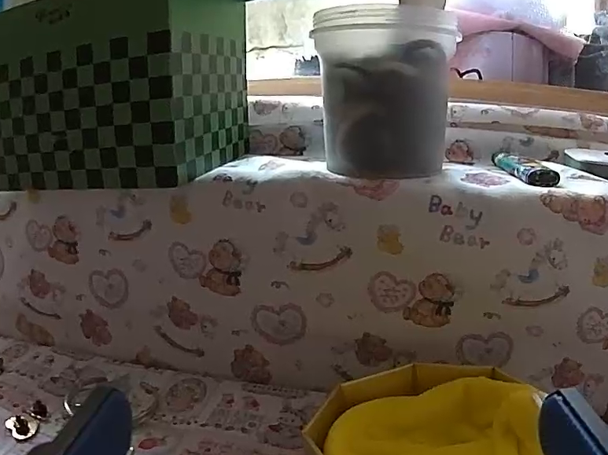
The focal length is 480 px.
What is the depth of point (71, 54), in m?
0.245
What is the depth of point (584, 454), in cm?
8.0
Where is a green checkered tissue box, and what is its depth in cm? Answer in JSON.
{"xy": [111, 84], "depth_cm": 24.9}
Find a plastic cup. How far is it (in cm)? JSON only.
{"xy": [381, 56], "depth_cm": 26.0}
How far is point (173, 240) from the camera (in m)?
0.298
